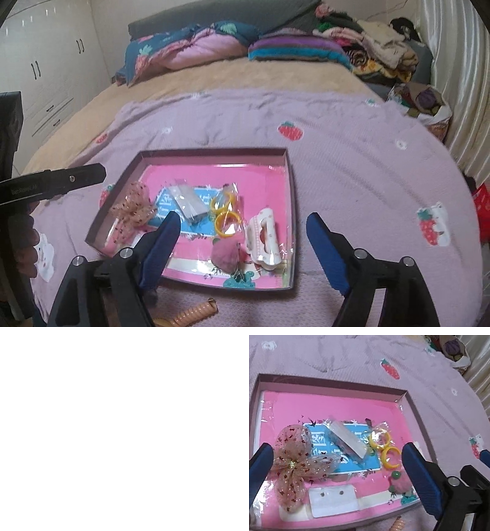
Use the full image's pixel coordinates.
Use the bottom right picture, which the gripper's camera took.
whats closer to the camera the white earring card at (332, 501) or the spot at (264, 348)
Of the white earring card at (332, 501) and the spot at (264, 348), the lower depth value goes to the white earring card at (332, 501).

Distance of the sheer red-dotted bow at (295, 465) from the lens? A rough figure will do.
Relative to the camera, the sheer red-dotted bow at (295, 465) sits at a depth of 0.20 metres.

Tell me the distance from the camera to the shallow box at (331, 384). A rough figure will do.
Along the camera's viewing axis, the shallow box at (331, 384) is 0.29 metres out.

Which is the closer of the two, the spot at (411, 449) or the spot at (439, 422)?
From the camera's viewpoint, the closer of the spot at (411, 449) and the spot at (439, 422) is the spot at (411, 449).

Can you tell me which is farther away, the spot at (274, 422) or the spot at (320, 413)?
For the spot at (274, 422) versus the spot at (320, 413), the deeper object is the spot at (320, 413).

Depth reading at the spot at (363, 461)? A rough figure will do.
The spot at (363, 461) has a depth from the camera of 0.28 metres.

